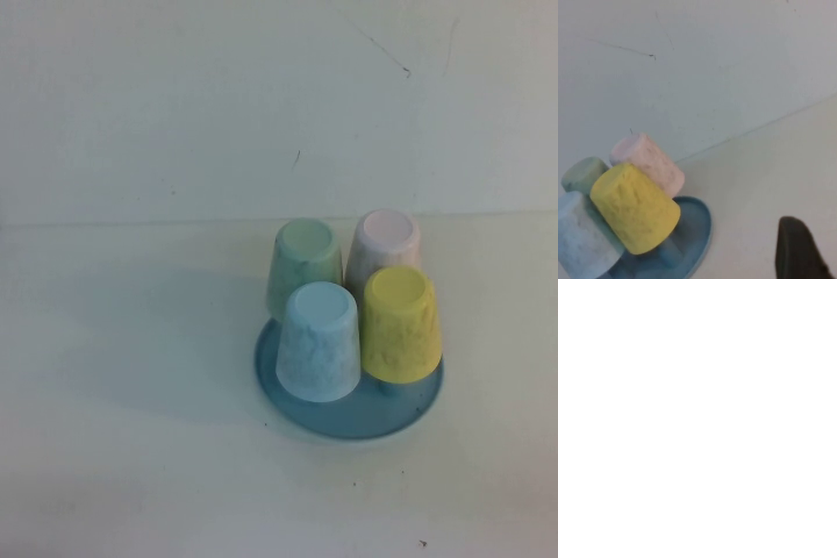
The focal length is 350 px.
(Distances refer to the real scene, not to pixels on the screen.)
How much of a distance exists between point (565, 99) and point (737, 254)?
0.42 metres

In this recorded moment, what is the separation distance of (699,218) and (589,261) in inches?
5.98

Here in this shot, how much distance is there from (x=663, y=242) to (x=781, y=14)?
1.204 ft

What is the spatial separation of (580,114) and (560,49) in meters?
0.12

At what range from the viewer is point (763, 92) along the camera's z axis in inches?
23.23

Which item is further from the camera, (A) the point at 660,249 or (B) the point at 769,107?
(B) the point at 769,107

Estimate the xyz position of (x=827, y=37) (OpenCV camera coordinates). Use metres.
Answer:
(0.195, -0.153, 0.540)

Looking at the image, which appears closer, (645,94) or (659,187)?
(659,187)

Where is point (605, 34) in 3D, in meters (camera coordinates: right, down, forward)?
(-0.150, -0.168, 0.576)

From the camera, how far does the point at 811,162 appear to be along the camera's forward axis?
467mm

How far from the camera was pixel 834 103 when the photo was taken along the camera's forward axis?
21.80 inches

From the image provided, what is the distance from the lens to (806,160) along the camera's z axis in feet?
1.56

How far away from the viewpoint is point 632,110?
635mm

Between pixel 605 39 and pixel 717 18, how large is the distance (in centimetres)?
18.6

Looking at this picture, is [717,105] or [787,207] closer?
[787,207]

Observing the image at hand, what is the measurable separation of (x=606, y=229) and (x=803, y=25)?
401mm

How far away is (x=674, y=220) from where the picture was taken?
0.40 m

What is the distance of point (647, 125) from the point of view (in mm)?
646

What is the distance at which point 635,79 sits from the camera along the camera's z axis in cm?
60.7

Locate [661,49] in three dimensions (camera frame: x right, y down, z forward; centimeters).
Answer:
(-5.9, -14.6, 57.6)

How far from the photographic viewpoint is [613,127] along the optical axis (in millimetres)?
658
